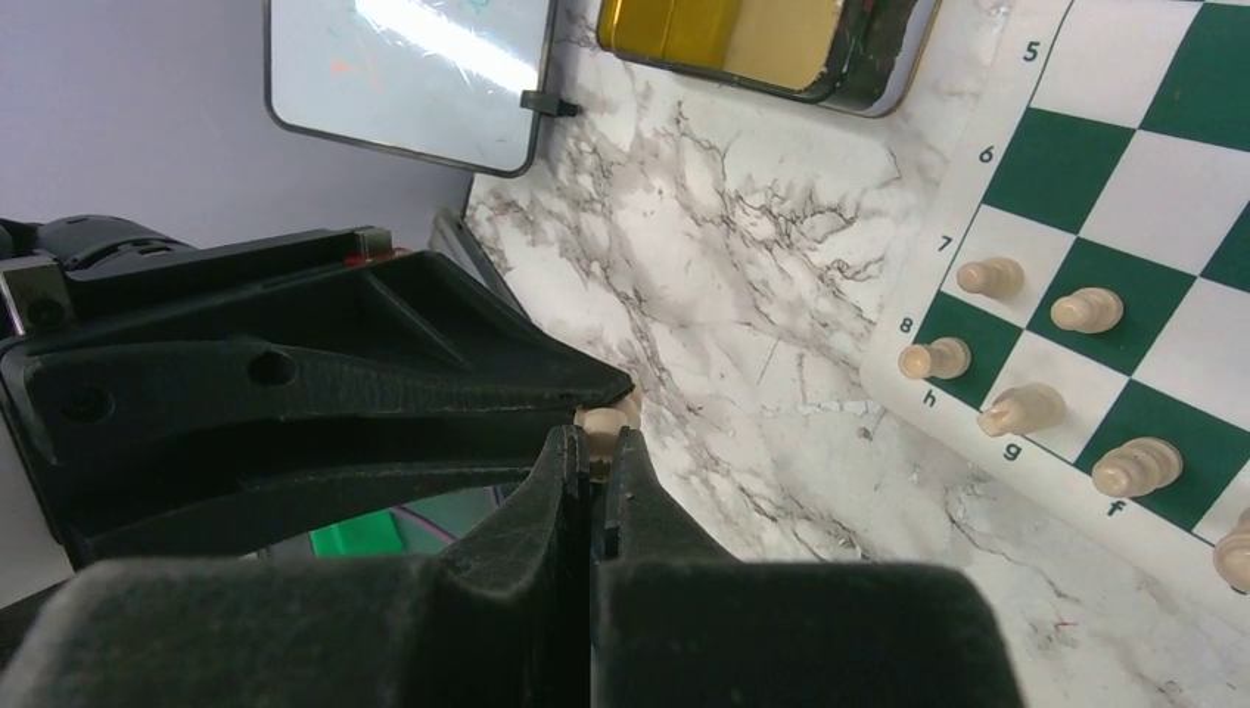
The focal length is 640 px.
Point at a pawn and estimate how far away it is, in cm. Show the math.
Position in the image: (1138, 468)
Edge pixels: (1125, 443), (1147, 492)
Size in pixels = √((1147 − 1125)² + (492 − 443)²) = 54 px
True size ≈ 1.6 cm
Distance = focal length × true size ÷ size in pixels = 640 × 1.6 ÷ 54 = 19.0 cm
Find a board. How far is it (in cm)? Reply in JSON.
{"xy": [1095, 188], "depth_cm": 21.9}
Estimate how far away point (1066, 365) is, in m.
0.23
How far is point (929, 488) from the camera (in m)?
0.28
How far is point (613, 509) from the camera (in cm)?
9.3
